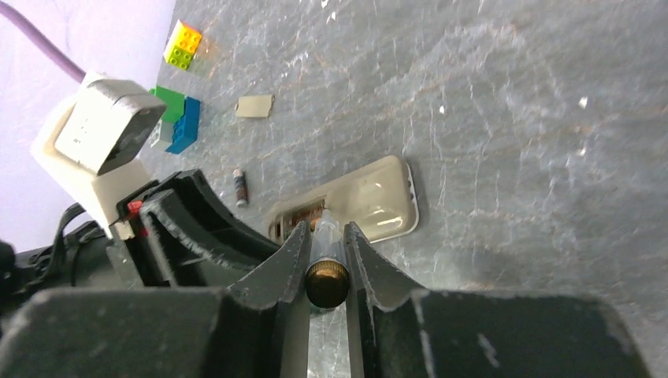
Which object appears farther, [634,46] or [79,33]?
[79,33]

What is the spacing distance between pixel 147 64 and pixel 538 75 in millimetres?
766

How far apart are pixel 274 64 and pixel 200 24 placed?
0.289 metres

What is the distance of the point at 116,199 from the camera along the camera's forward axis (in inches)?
6.89

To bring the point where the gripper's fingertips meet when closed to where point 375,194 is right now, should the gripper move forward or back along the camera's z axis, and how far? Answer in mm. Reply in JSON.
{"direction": "forward", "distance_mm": 58}

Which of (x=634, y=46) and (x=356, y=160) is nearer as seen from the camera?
(x=634, y=46)

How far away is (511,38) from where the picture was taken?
18.7 centimetres

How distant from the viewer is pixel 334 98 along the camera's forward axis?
0.282 metres

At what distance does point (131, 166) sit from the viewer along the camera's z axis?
7.61 inches

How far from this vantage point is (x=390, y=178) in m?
0.205

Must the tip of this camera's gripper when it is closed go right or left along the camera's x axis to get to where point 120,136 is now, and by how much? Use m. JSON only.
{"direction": "left", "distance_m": 0.097}

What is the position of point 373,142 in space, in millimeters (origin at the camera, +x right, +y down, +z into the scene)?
(29, -34, 242)

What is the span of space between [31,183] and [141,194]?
1.936 feet

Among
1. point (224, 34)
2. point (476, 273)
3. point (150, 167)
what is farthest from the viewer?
point (150, 167)

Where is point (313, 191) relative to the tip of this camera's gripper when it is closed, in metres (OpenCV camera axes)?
(-0.012, -0.016, 0.100)

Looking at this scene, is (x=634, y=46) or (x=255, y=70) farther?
(x=255, y=70)

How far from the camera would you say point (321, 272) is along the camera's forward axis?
102 mm

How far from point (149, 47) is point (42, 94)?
0.217 m

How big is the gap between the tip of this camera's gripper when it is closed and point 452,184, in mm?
86

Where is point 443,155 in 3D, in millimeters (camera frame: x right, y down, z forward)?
(66, -21, 203)

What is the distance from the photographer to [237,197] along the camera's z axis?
352 millimetres

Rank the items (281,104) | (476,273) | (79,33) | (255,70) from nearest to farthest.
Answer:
(476,273), (281,104), (255,70), (79,33)

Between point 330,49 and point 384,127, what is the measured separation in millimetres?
108

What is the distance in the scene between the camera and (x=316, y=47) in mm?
315

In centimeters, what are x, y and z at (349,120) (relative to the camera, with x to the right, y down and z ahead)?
(1.3, -5.4, 26.4)

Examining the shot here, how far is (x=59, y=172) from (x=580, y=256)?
0.236 m

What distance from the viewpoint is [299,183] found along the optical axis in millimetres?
291
